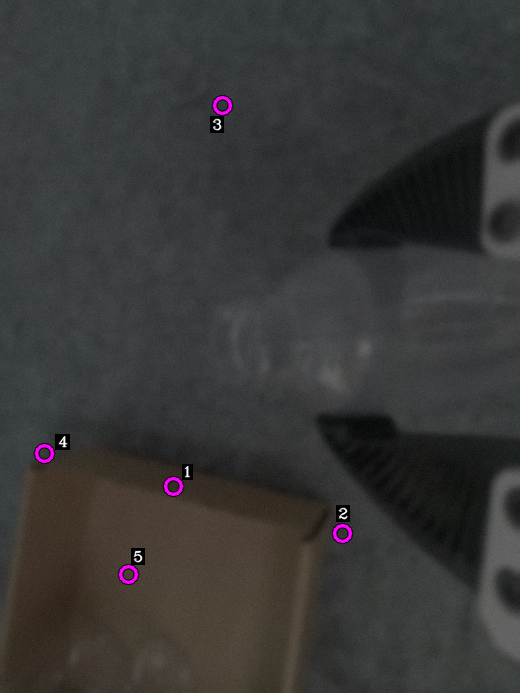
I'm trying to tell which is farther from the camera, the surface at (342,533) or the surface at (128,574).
the surface at (128,574)

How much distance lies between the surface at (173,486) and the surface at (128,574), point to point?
8.9 cm

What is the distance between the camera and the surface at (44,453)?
33.2 cm

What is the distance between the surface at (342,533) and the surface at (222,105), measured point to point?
25.8 cm

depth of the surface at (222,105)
30.0 cm

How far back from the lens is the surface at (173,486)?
25.6 cm

